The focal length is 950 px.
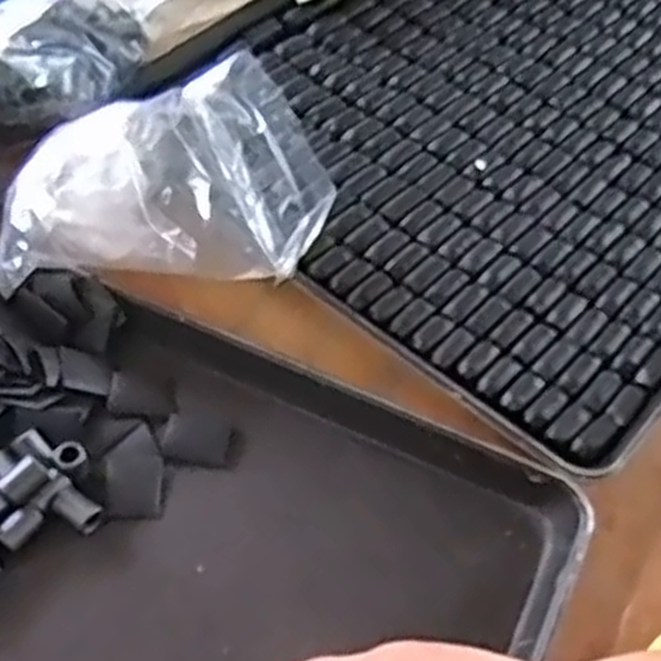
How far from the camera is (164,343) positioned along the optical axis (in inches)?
21.06

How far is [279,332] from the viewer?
0.546m

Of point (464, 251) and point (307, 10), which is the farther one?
point (307, 10)

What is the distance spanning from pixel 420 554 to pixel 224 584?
0.308 ft

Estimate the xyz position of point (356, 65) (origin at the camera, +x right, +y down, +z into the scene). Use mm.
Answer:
(18, -183, 658)

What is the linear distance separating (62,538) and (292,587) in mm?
109

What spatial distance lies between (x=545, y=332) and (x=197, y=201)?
0.205 m

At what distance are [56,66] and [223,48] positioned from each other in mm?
137

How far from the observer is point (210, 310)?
551 mm

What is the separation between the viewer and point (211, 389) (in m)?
0.515

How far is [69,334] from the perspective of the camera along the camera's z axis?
0.517 m

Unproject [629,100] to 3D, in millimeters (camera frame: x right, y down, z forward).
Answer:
(208, -160, 645)

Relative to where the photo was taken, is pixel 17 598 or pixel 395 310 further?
pixel 395 310

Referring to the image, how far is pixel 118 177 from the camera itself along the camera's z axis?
0.515m

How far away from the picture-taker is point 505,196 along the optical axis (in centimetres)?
58.9

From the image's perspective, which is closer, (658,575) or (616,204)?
(658,575)

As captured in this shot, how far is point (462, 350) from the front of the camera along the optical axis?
1.711 ft

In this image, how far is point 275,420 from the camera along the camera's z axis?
504mm

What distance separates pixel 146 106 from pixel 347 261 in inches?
5.45

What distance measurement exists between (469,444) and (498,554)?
0.184 feet

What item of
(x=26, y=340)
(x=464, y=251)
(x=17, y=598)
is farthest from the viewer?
(x=464, y=251)

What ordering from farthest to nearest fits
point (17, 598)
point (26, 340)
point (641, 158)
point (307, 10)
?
1. point (307, 10)
2. point (641, 158)
3. point (26, 340)
4. point (17, 598)

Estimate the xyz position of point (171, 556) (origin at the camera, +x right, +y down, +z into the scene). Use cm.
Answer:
(-7.4, 10.6, 45.6)
